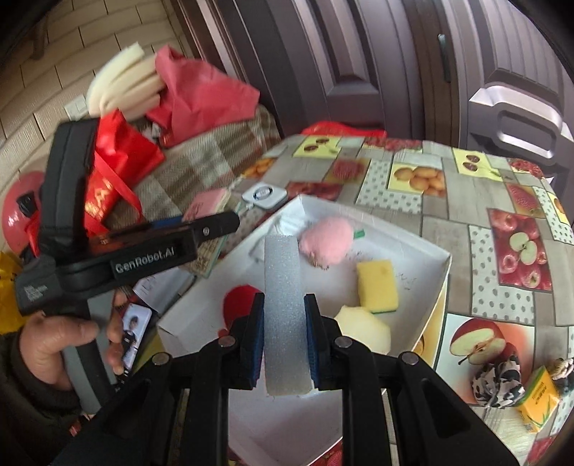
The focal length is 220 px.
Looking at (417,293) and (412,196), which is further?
(412,196)

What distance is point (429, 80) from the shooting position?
14.88 inches

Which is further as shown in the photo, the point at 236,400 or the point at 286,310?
the point at 236,400

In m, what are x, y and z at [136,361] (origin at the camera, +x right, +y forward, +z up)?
(-0.245, 0.263, -0.197)

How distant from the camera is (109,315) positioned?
10.7cm

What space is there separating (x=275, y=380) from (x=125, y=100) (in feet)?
2.273

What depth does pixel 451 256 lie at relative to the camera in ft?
0.659

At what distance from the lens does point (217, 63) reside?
591 millimetres

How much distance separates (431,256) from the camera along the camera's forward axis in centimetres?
22.3

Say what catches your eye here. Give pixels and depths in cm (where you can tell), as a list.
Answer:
- yellow carton (538,405)
- shallow white cardboard box (440,283): 19.6 cm
- long grey foam strip (285,308): 10.7 cm
- yellow rectangular sponge (379,285): 22.3 cm
- fluffy pink ball (327,242): 27.3 cm
- fruit-patterned counter (484,194)

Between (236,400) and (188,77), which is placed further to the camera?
(188,77)

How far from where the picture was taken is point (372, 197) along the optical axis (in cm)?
36.7

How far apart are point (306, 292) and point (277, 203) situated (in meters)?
0.201

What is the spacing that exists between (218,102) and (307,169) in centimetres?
32.6

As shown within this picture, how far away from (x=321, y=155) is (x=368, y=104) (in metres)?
0.391

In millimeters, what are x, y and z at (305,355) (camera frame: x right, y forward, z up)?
(10, 91, -52)

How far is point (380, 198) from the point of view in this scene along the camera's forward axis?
1.180 feet

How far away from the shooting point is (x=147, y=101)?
1.527 feet
